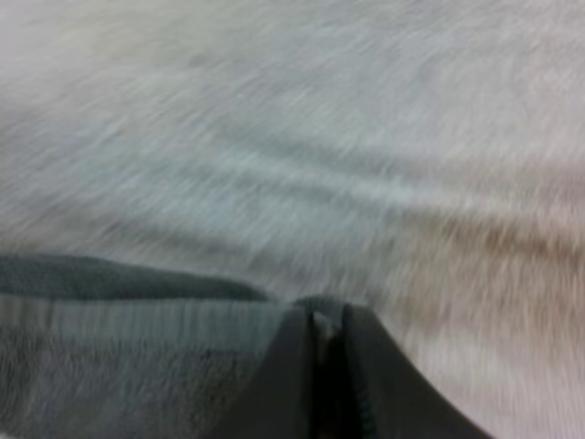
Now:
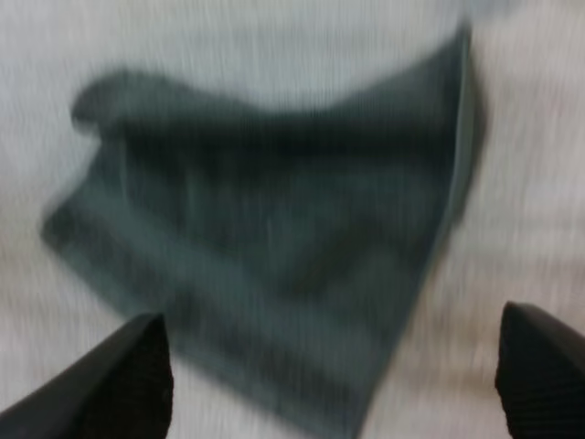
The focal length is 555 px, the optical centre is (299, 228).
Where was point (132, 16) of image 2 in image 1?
out of view
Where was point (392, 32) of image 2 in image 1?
out of view
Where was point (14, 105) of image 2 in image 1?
out of view
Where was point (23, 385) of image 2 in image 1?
out of view
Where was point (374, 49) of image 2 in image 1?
out of view
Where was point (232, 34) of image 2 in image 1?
out of view
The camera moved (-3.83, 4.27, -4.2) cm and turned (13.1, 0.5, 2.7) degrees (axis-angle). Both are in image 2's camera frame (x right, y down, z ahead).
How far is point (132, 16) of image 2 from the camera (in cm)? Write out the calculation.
Same point in image 1: out of view, so can't triangulate
Depth by eye ~ 44.4 cm
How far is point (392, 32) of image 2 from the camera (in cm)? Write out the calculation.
Same point in image 1: out of view, so can't triangulate
Depth by eye ~ 35.9 cm
